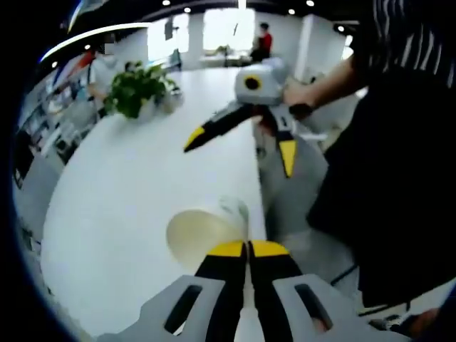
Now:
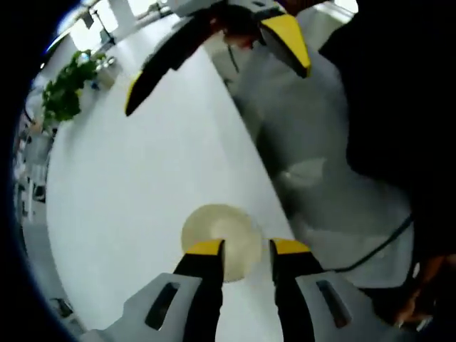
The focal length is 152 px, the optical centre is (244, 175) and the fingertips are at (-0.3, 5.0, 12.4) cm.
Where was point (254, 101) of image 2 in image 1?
[272, 178]
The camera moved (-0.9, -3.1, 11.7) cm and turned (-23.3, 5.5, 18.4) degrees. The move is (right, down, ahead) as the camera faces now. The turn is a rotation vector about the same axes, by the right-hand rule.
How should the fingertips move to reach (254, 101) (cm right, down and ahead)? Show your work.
Same point in image 1: (272, 178)
Lens distortion: small
With the camera's turn undone = (272, 178) rotated by (23.3, -5.5, -18.4) degrees = (248, 107)
Parallax in x = 248 - 254 = -6 px, too small to triangulate
Depth ≈ 26.6 cm
Right of the camera ≈ 2.0 cm
Down from the camera ≈ -14.1 cm
From the fingertips = (right, down, depth) - fingertips = (2.0, -14.1, 26.6) - (-0.3, 5.0, 12.4) = (2.3, -19.1, 14.2) cm
Between the fingers? no
